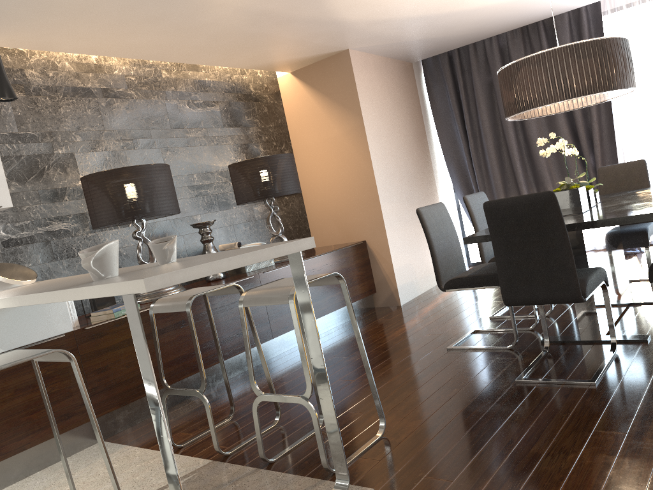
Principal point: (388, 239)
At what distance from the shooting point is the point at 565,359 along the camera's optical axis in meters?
3.13

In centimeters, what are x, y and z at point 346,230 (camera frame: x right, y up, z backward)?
(-42, 9, -569)

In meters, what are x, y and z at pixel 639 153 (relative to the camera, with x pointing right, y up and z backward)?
(2.64, 0.90, -5.87)

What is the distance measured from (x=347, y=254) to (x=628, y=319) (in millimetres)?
2607

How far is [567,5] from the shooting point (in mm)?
5321

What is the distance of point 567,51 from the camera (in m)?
3.15

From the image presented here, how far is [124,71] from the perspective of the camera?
4.45 metres

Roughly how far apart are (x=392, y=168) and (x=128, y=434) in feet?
11.2

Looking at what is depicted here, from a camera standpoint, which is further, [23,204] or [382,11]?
[382,11]

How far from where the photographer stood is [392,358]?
12.5ft

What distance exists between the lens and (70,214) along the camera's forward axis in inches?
157

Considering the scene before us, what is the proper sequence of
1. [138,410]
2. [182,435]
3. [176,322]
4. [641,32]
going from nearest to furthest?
1. [182,435]
2. [138,410]
3. [176,322]
4. [641,32]

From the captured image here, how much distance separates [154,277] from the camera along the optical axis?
1644mm

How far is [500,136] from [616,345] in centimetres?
371

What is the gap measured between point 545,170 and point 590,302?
10.2 ft

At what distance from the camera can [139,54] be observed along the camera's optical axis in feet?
14.0

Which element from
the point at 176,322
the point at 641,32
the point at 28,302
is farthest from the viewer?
the point at 641,32

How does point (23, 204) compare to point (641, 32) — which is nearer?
point (23, 204)

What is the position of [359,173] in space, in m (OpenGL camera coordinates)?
(-0.28, 0.64, -5.48)

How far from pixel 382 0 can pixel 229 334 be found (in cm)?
271

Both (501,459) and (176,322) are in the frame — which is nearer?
(501,459)

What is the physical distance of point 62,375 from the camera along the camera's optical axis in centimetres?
316

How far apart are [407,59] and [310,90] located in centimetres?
125
